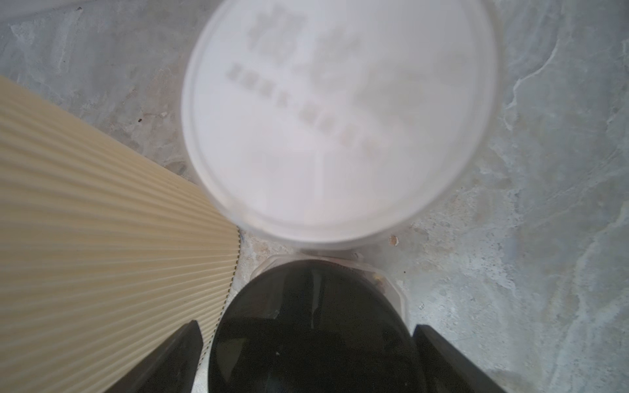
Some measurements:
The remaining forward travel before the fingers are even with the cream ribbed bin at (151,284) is 1.1 inches.
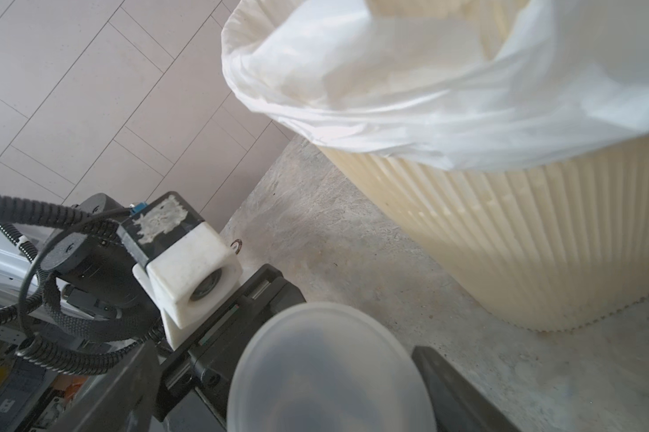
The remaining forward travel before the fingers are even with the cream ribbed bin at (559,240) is 2.2 inches.
